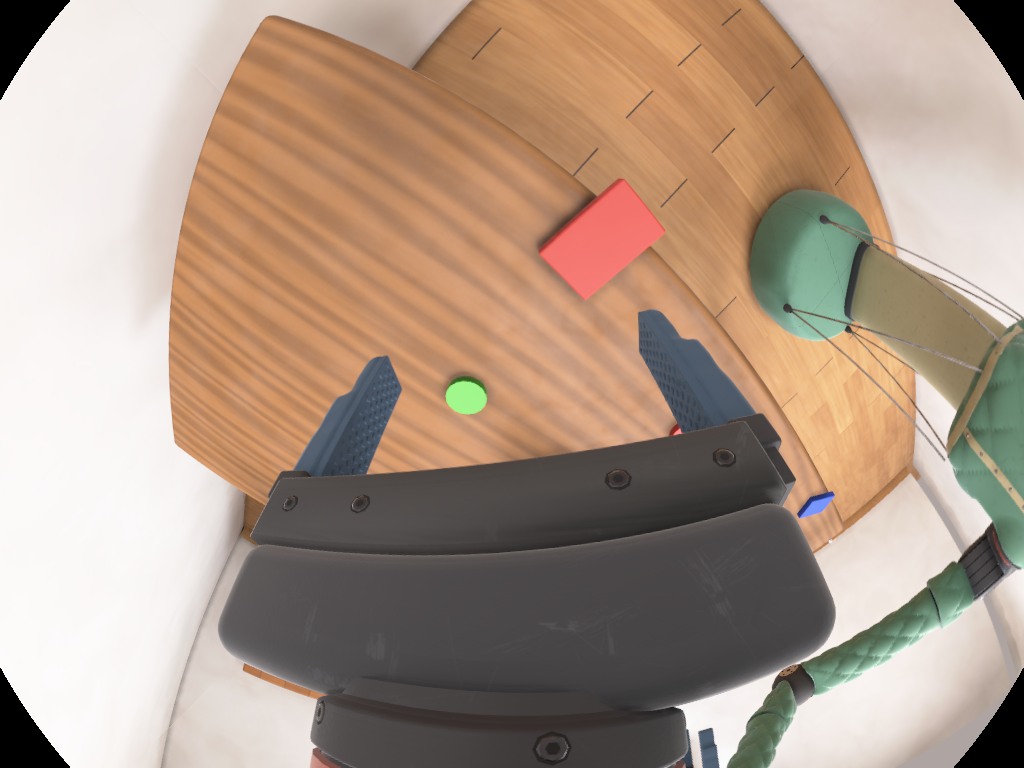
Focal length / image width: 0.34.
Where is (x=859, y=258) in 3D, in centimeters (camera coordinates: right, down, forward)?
(111.9, -40.4, 68.7)

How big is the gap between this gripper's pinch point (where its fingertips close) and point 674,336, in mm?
68

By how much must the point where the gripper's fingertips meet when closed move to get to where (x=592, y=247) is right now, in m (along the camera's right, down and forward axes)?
(0.055, -0.080, 0.074)

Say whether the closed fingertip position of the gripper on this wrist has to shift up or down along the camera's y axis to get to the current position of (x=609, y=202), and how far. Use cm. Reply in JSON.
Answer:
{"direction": "up", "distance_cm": 10.7}

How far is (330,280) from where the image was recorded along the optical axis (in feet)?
0.822

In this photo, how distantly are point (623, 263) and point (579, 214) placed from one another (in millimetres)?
47

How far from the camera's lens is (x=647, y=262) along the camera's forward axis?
0.794 feet

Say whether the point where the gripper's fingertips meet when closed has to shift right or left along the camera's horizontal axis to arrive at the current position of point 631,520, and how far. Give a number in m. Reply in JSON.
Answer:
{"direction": "right", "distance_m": 0.019}

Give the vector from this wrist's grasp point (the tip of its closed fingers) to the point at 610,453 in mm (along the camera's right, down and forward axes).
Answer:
(18, 27, -89)

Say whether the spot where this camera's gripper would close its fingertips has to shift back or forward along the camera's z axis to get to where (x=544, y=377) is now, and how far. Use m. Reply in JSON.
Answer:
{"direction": "forward", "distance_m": 0.150}

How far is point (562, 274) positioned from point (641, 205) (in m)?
0.075

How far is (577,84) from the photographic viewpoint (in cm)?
71.0

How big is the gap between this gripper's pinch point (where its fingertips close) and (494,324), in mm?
127

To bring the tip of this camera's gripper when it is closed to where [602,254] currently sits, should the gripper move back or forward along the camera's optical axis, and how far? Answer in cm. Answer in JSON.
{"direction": "forward", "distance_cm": 7.7}

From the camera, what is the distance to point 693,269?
1.012 m

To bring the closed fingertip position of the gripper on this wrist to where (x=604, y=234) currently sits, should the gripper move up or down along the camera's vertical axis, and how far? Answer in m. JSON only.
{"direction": "up", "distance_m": 0.088}

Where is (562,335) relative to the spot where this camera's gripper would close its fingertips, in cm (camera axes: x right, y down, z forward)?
(4.0, -2.5, 12.7)

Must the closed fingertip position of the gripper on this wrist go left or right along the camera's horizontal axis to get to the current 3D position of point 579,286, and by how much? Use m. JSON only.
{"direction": "right", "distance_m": 0.048}

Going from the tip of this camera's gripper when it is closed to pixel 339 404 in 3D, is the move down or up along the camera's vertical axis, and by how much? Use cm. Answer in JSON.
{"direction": "down", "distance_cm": 2.2}

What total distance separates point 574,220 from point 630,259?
0.049 metres
